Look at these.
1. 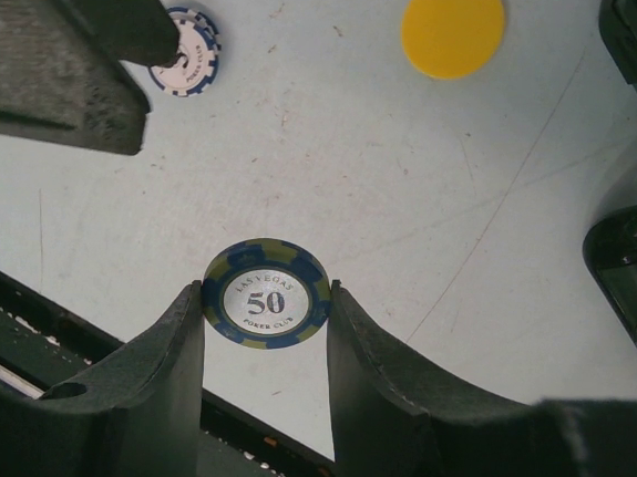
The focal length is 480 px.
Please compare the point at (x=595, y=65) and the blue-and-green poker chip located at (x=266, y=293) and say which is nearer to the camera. The blue-and-green poker chip located at (x=266, y=293).
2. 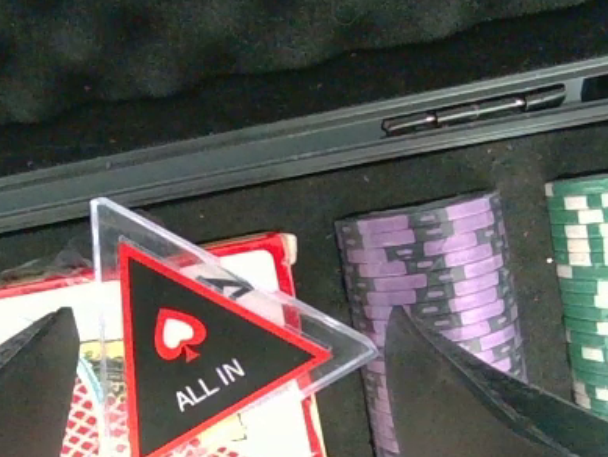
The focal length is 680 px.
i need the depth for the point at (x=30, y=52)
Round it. 15 centimeters.
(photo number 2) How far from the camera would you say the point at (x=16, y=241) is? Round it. 16 centimeters.
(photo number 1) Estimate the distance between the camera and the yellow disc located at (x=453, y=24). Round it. 25 centimeters.
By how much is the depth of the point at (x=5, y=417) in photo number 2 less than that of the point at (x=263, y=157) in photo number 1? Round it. 18 centimeters.
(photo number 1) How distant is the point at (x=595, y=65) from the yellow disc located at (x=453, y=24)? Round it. 7 centimeters.
